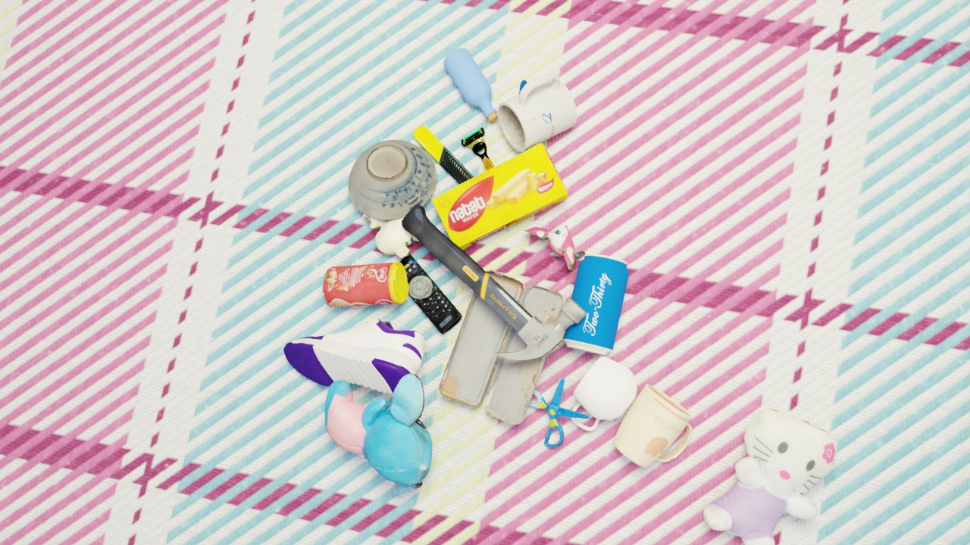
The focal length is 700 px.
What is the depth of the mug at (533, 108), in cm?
109.3
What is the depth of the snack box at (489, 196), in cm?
111.2
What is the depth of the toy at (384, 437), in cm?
103.9
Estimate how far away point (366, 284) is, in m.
1.080
